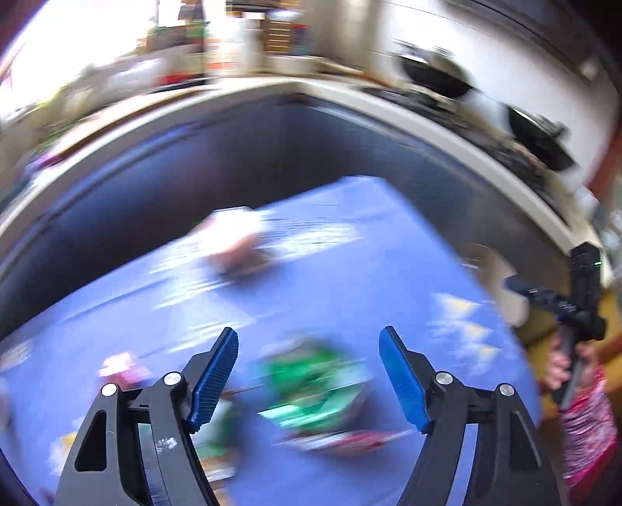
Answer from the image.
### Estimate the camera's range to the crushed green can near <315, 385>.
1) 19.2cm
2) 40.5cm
1

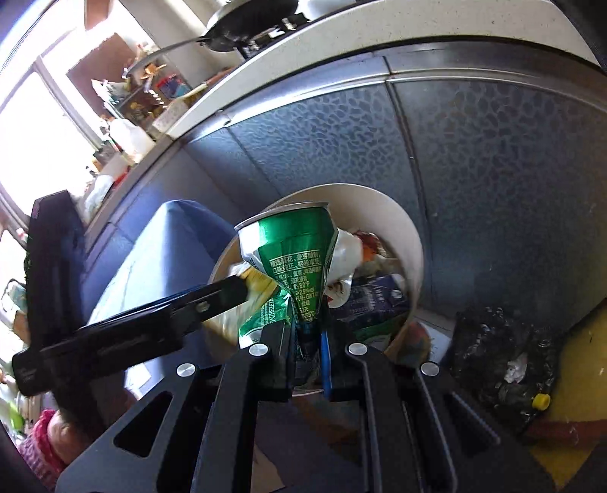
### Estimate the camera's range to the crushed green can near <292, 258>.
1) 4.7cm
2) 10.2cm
2

